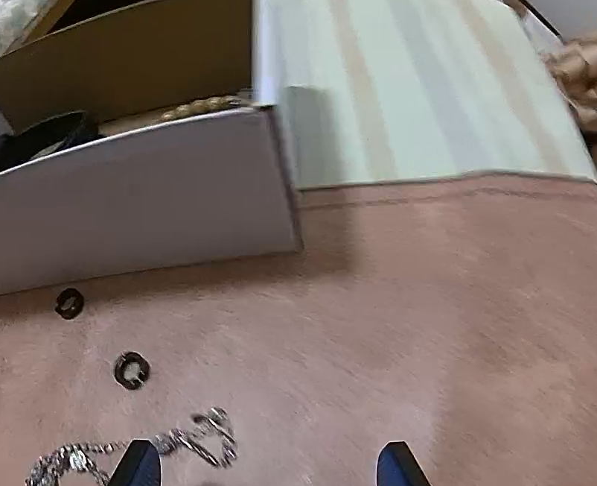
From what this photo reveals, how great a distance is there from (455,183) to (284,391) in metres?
0.12

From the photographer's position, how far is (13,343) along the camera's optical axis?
17.2cm

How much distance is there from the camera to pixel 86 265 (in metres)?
0.18

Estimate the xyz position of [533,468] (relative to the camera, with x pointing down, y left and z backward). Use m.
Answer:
(0.068, -0.078, -0.121)

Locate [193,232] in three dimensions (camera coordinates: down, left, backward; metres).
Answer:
(-0.004, 0.038, -0.165)

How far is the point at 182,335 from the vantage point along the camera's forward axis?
0.537 ft

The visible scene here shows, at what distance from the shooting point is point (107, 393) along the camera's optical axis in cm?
15.3

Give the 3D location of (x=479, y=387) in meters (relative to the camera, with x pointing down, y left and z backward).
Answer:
(0.046, -0.061, -0.139)

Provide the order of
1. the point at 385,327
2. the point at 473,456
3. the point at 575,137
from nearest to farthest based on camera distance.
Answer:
1. the point at 473,456
2. the point at 385,327
3. the point at 575,137

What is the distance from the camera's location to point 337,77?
24.7 cm

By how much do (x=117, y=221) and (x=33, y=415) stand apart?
85 millimetres

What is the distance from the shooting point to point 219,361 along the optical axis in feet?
0.51

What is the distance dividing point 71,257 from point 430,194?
15.1 centimetres

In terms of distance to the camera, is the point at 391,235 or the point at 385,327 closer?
the point at 385,327

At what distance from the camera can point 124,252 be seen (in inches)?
6.77

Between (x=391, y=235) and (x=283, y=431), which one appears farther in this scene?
(x=391, y=235)

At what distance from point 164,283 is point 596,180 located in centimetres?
20.7

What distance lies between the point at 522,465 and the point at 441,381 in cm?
4.0

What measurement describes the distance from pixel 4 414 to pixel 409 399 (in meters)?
0.16

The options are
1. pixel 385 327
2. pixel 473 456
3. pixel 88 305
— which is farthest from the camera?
pixel 88 305

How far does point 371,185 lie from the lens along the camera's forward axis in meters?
0.20

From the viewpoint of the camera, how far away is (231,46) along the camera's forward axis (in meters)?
0.22
